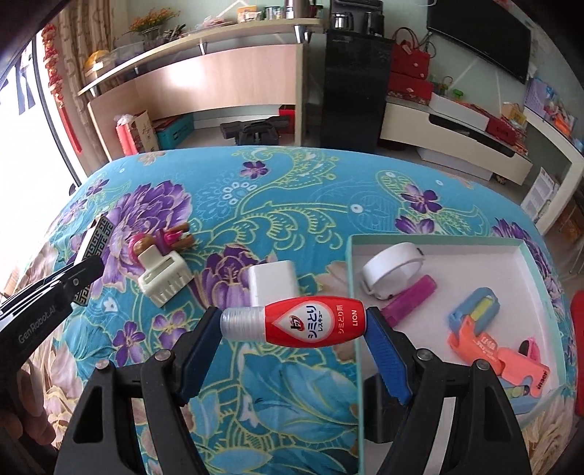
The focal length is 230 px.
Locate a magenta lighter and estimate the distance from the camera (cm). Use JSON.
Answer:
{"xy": [410, 299], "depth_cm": 18.4}

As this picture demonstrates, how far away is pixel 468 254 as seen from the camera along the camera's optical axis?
0.716 feet

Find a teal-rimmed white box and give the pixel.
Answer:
(356, 277)

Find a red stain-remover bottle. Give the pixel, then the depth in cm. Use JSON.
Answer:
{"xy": [310, 323], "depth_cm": 10.5}

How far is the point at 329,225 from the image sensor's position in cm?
25.3

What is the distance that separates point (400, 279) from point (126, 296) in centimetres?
29.0

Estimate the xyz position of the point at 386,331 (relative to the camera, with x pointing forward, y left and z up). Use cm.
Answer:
(8.9, -4.3, -3.6)

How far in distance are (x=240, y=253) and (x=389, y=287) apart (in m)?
0.155

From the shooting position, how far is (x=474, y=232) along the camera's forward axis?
242mm

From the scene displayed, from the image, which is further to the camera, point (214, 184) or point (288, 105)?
point (288, 105)

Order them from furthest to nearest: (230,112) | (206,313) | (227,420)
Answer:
(230,112), (227,420), (206,313)

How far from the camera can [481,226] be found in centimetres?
24.6

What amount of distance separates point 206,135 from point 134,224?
4.672ft

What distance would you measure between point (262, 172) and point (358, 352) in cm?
26.3

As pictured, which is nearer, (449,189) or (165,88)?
(449,189)

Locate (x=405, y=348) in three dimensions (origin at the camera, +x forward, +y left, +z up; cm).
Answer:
(7.6, -4.6, -3.9)

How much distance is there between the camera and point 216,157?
1.141ft

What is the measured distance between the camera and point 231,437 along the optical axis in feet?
0.408

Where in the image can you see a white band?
(392,270)

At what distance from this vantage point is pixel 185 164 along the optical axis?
0.345 meters

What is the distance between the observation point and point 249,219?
0.261 m
